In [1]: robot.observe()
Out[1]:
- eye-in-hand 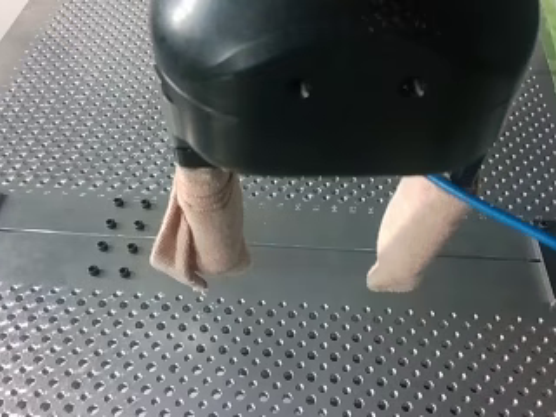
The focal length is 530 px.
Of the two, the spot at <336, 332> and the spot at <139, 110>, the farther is the spot at <139, 110>.
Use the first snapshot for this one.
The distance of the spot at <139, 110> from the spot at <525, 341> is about 20.3 in.
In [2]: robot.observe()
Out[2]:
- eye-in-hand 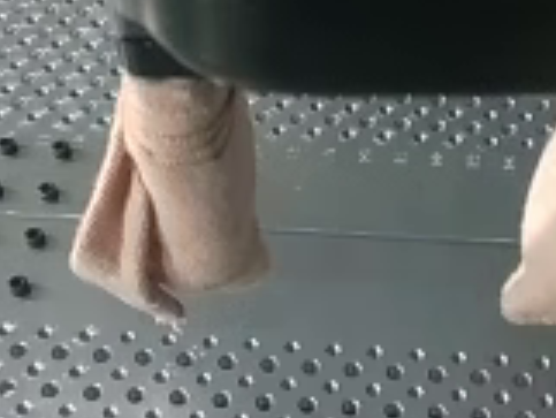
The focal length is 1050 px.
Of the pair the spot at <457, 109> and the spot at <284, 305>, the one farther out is the spot at <457, 109>.
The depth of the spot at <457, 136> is 23.0 in.
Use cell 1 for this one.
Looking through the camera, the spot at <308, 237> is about 21.7 in away.
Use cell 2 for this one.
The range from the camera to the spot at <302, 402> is 19.3 in.
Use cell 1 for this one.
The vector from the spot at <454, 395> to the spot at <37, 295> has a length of 15.4 in.
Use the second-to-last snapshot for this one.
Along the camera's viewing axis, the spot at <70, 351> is 18.5 in out.
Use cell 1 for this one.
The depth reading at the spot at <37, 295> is 19.9 in.
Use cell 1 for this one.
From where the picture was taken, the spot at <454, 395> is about 17.4 in away.
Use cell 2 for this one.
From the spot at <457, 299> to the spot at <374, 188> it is 3.2 in.
